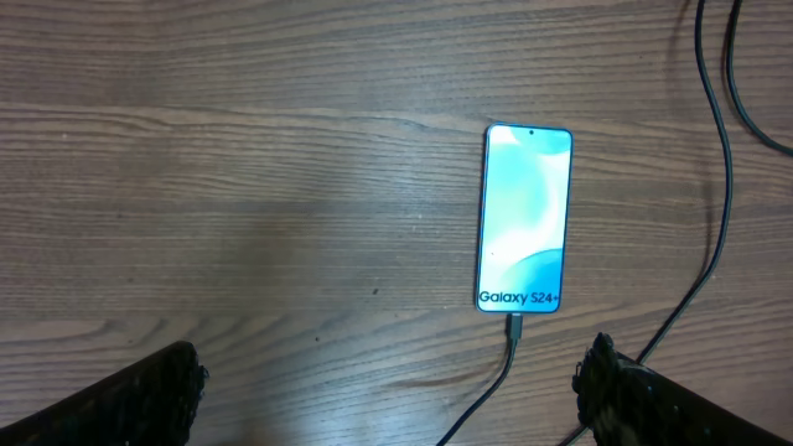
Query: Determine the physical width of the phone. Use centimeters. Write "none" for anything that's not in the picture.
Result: About 7.4 cm
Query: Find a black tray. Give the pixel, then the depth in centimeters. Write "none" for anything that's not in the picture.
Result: none
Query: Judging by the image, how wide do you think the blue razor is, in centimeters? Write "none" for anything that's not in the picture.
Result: none
